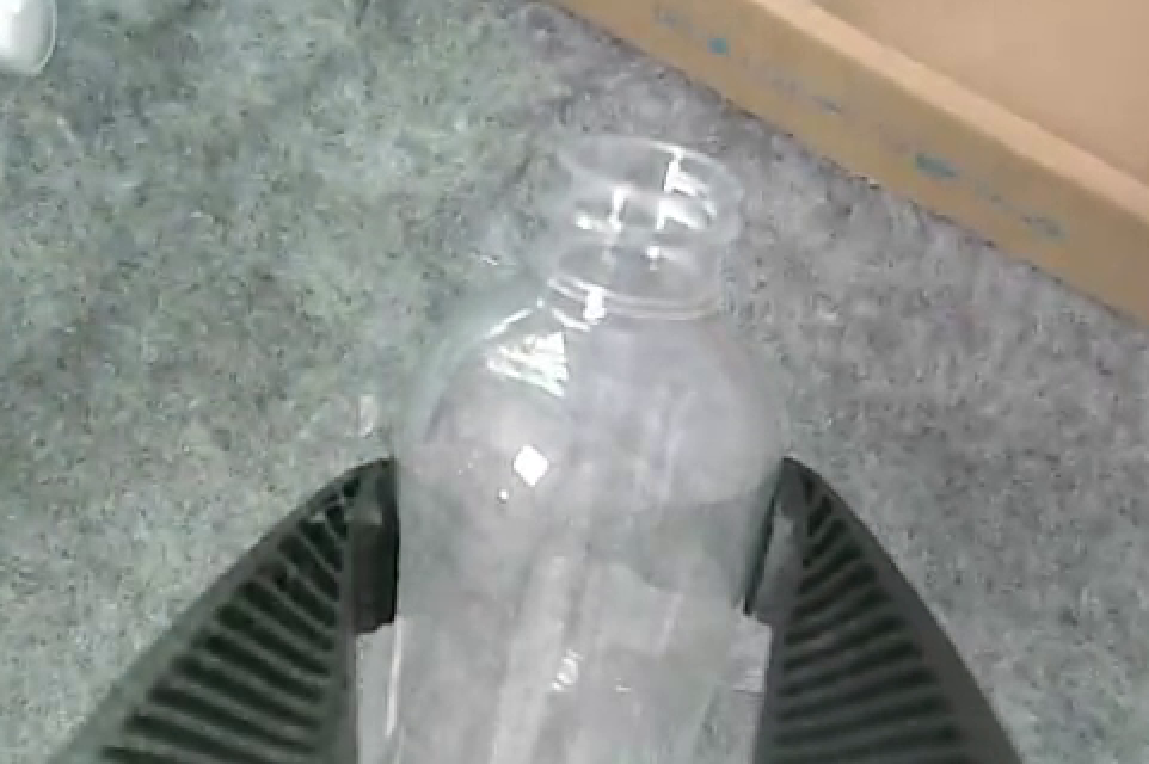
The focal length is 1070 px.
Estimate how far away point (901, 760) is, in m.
0.09
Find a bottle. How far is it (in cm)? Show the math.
Location: (586, 438)
Edge pixels: (400, 508), (759, 540)
Size in pixels = sqrt((759 - 400)^2 + (540 - 508)^2) = 360 px
True size: about 4.4 cm
Depth = focal length * true size / size in pixels = 1070 * 4.4 / 360 = 13.1 cm
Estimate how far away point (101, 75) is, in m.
0.23
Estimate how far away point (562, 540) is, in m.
0.13
